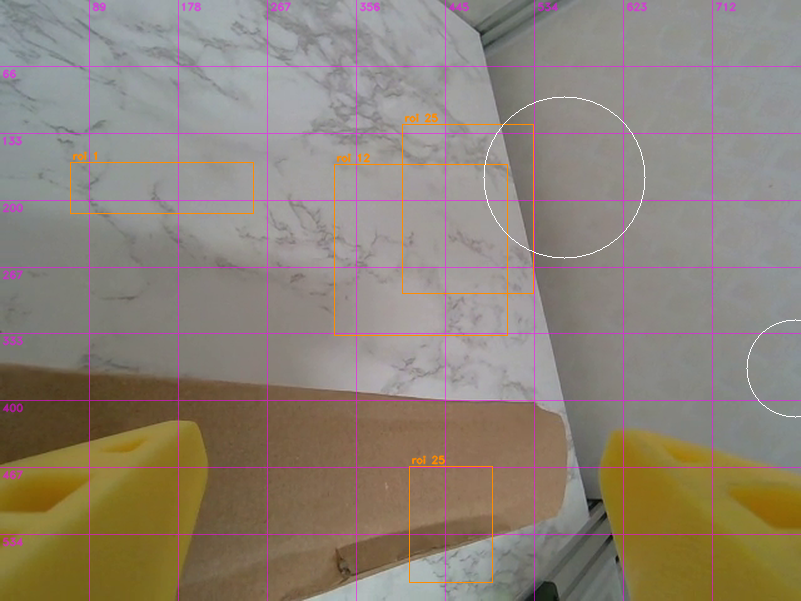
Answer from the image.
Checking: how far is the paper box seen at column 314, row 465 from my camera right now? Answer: 12.7 cm
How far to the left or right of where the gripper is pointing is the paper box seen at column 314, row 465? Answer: Left 2.3 cm
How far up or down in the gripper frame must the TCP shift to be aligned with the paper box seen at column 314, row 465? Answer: Down 2.8 cm
